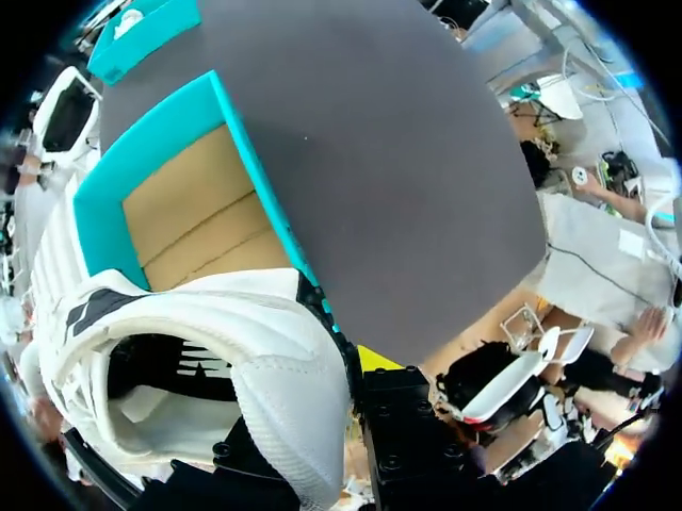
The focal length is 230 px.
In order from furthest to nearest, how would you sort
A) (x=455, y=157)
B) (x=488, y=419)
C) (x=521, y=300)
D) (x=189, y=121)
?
(x=521, y=300) → (x=488, y=419) → (x=455, y=157) → (x=189, y=121)

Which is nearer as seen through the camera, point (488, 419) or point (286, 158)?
point (286, 158)

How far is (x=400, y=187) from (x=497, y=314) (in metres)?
1.596

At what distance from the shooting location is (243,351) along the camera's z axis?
0.061m

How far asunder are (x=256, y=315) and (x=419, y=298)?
0.385 m

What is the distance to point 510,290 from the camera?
46.1 cm

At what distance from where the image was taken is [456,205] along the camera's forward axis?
398mm

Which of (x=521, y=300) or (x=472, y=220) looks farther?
(x=521, y=300)

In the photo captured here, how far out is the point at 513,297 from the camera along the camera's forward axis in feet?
4.610

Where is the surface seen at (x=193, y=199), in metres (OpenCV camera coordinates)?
(-0.243, -0.102, 0.309)

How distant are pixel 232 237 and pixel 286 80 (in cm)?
30.6

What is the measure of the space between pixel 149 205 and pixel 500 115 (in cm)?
83.4

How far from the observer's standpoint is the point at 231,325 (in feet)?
0.220

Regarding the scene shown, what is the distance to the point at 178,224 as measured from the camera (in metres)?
0.309

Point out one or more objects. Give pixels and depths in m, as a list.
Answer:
- shoe (277, 351): 0.065 m

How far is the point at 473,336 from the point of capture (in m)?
1.366

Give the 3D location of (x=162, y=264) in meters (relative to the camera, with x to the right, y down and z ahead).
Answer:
(-0.313, 0.007, 0.311)

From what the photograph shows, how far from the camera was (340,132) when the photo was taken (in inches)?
13.46
